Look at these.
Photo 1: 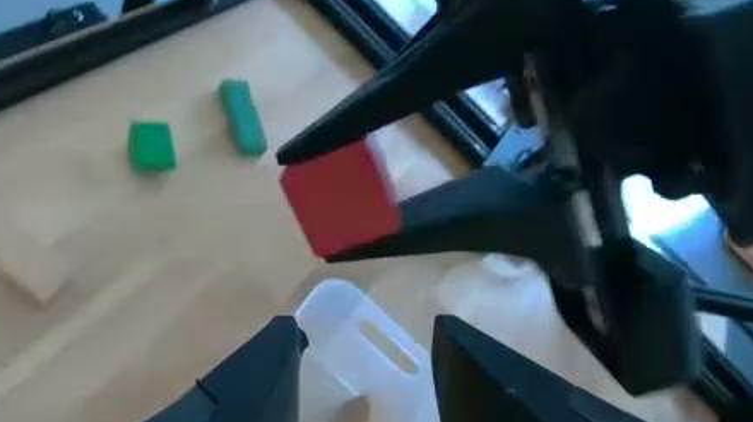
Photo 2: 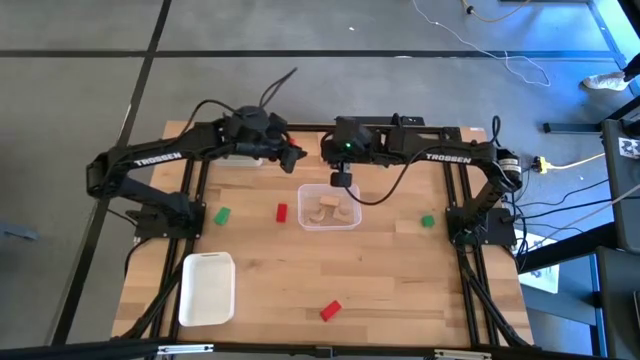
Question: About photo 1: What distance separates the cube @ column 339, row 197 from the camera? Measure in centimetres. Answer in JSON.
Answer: {"value_cm": 17.2}

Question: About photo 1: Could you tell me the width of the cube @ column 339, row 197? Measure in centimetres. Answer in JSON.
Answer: {"value_cm": 3.1}

